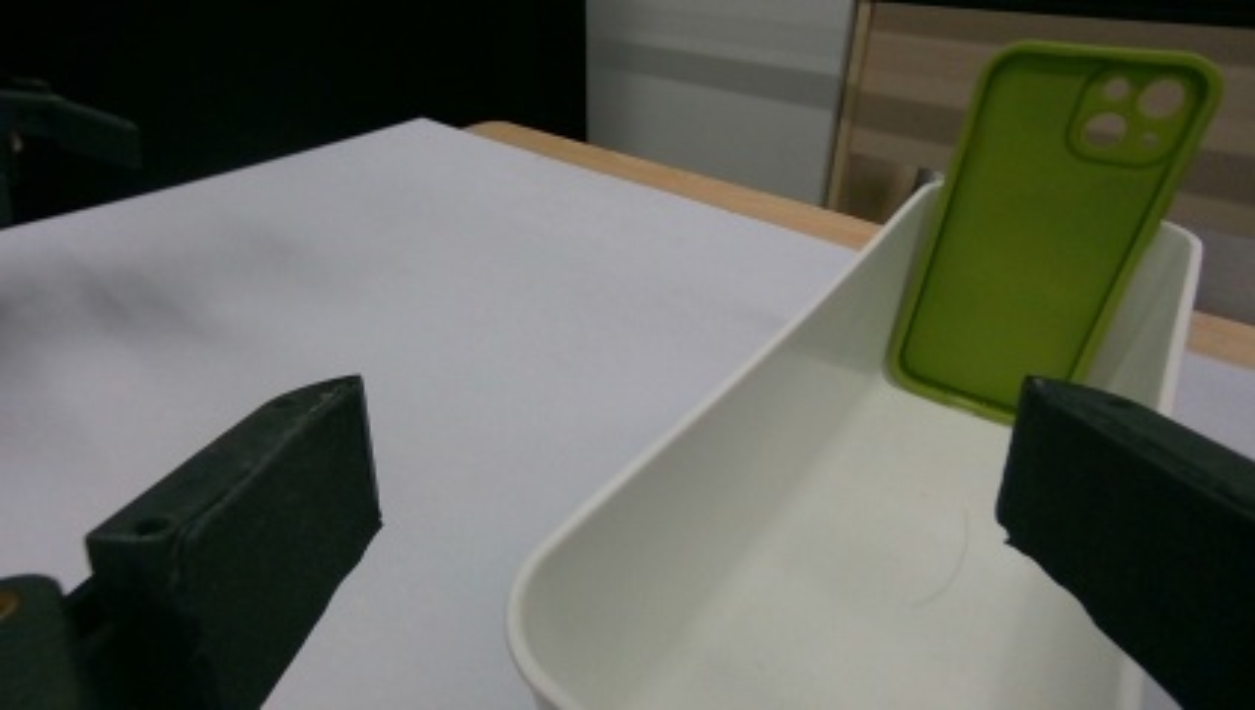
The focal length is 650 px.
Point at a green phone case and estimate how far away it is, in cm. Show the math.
Location: (1046, 235)
Endpoints: (978, 413), (1115, 47)
Size in pixels = √((1115 − 978)² + (413 − 47)²) = 391 px
Actual size ≈ 15.3 cm
Depth = focal length × actual size / size in pixels = 650 × 15.3 / 391 = 25.4 cm
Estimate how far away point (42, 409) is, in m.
0.31
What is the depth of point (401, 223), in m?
0.49
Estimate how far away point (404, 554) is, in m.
0.24
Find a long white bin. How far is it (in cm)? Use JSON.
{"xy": [711, 445], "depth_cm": 17.4}
